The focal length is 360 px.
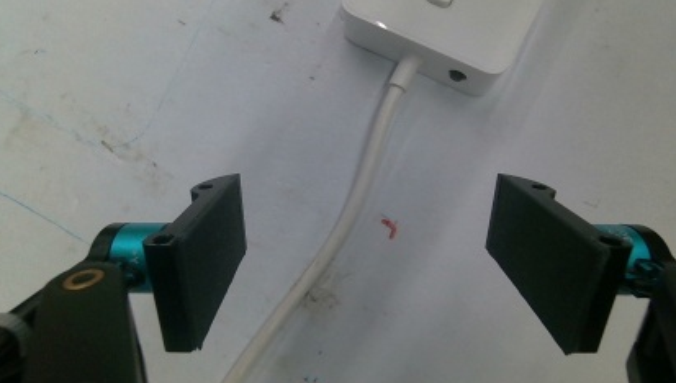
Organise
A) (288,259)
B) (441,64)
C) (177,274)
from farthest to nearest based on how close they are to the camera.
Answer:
(288,259), (441,64), (177,274)

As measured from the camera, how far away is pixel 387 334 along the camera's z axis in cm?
18.4

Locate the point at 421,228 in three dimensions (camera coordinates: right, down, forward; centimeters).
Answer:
(4.4, 1.9, 18.6)

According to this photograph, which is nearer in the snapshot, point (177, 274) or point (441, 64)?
point (177, 274)

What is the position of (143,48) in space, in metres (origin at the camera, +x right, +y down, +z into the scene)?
(-0.117, -0.086, 0.212)

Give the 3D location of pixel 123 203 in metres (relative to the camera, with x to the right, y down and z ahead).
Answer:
(-0.125, 0.007, 0.206)

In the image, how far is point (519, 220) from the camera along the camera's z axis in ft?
0.317

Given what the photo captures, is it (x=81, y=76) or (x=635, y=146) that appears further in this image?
(x=81, y=76)

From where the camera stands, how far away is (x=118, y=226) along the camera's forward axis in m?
0.084

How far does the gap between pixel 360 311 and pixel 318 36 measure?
0.501 feet

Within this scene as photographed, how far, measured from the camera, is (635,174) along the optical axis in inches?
6.96

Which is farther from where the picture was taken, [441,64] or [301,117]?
[301,117]

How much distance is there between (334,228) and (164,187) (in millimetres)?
102

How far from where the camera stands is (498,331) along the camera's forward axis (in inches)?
7.04

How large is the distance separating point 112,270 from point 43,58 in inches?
9.04

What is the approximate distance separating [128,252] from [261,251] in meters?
0.118

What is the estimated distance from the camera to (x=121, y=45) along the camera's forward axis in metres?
0.214

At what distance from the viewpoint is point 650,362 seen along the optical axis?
66 millimetres

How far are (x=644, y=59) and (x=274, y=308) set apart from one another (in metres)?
0.231

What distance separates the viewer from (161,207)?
203 millimetres

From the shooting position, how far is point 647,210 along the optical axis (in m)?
0.175

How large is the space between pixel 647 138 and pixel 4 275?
36.6 centimetres

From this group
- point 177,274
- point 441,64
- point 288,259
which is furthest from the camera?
point 288,259
